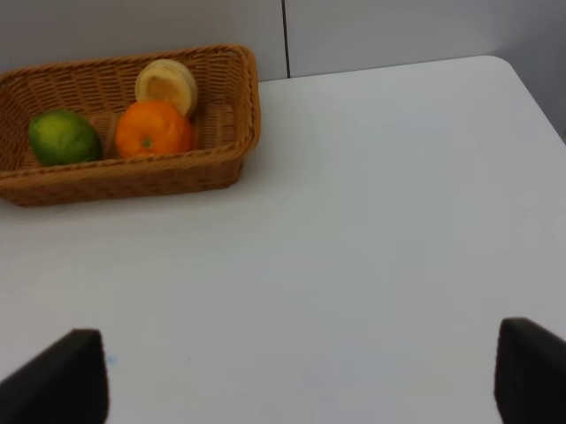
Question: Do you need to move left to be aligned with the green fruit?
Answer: Yes

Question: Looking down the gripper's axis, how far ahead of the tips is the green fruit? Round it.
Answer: Approximately 0.39 m

